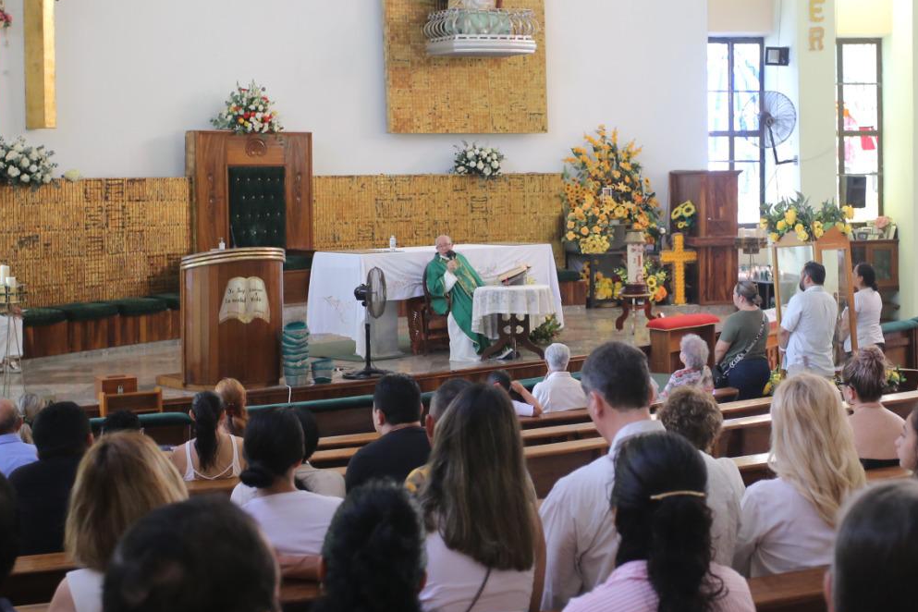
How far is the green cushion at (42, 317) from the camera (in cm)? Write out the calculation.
Edge pixels: (23, 318), (66, 314)
Real span ≈ 34.8 cm
Span in the image = √((66 - 23)² + (318 - 314)²) = 43 px
Focal length ≈ 1320 px
Distance = focal length · real span / span in the image = 1320 · 34.8 / 43 = 1068.3 cm
